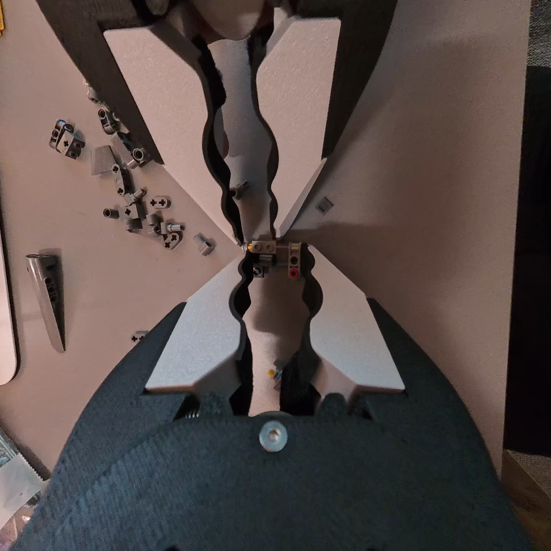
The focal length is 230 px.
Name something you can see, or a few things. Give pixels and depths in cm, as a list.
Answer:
- pale table (417,149): 13.3 cm
- red pin (294,273): 14.7 cm

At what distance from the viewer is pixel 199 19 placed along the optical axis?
3.15 inches

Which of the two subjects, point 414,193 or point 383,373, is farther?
point 414,193

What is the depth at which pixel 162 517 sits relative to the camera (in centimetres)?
3.9

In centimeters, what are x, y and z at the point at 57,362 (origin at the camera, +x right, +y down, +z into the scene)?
(-19.6, 7.8, 20.8)

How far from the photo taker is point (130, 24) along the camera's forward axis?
0.211 ft

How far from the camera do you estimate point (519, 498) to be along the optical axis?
41.4 centimetres

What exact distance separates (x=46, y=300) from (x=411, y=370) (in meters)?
0.262

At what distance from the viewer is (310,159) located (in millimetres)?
95

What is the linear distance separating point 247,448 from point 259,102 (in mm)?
99

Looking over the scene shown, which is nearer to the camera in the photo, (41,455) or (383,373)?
(383,373)

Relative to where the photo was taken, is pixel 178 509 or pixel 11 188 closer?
pixel 178 509

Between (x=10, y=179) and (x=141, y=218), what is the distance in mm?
138

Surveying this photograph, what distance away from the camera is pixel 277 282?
0.159 metres

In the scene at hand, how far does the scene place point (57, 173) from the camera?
0.619 ft

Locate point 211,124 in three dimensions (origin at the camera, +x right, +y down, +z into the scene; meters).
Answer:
(-0.024, -0.057, 0.087)

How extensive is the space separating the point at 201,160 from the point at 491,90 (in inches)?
6.19

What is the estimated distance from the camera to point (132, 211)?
168mm
